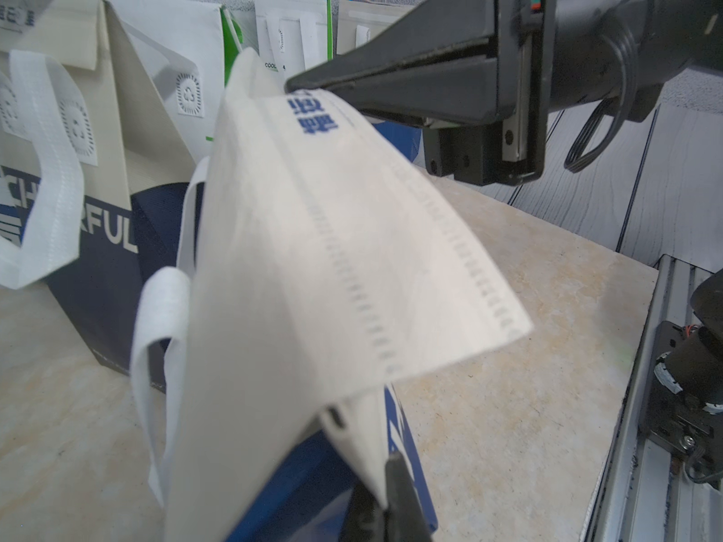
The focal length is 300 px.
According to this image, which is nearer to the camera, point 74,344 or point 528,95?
point 528,95

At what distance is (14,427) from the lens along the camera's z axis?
0.844 ft

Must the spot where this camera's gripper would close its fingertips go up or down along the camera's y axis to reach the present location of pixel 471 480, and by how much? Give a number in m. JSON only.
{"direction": "down", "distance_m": 0.117}

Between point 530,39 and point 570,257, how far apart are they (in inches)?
19.91

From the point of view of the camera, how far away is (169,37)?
9.18 inches

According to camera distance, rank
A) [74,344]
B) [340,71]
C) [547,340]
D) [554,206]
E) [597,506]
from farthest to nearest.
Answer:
[554,206]
[547,340]
[74,344]
[597,506]
[340,71]

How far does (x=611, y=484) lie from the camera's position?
260mm

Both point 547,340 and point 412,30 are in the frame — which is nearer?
point 412,30

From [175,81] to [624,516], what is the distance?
1.619 ft

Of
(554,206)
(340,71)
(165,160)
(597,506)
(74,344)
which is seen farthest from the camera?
(554,206)

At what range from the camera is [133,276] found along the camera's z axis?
0.202 m

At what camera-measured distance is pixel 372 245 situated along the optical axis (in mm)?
68

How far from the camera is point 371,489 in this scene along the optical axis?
0.227 feet

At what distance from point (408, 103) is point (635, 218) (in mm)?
657

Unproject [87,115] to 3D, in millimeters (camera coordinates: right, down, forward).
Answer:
(-136, -72, 161)

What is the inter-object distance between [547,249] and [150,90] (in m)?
0.575

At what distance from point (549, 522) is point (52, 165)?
40.7cm

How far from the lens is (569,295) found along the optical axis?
444 mm

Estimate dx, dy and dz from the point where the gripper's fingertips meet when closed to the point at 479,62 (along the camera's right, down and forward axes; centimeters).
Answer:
(3.9, -12.6, 2.0)

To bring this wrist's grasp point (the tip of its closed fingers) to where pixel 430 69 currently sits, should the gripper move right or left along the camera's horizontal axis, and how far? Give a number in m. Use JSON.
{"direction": "right", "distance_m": 0.021}

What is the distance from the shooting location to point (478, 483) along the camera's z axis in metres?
0.253

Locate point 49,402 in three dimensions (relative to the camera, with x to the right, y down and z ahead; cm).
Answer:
(-27.5, 10.9, 27.4)

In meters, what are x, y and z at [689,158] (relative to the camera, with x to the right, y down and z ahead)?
(0.529, -0.171, 0.473)

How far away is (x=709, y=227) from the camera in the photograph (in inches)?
19.04

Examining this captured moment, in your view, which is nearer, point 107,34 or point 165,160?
point 107,34

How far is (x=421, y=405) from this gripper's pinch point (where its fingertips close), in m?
0.225

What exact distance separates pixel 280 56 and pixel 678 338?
701mm
